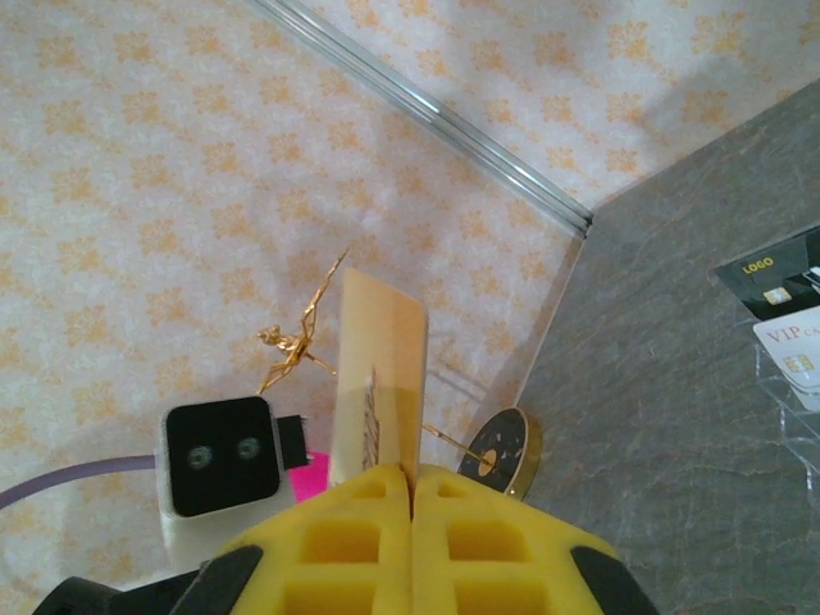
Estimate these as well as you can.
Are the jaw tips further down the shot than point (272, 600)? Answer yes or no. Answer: No.
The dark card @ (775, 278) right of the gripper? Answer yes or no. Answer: yes
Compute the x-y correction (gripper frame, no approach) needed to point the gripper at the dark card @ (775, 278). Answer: It's 0.192 metres right and 0.031 metres down.
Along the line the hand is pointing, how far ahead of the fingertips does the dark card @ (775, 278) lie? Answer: 0.175 metres or so.
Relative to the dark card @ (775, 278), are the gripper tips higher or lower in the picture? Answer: The gripper tips are lower in the picture.
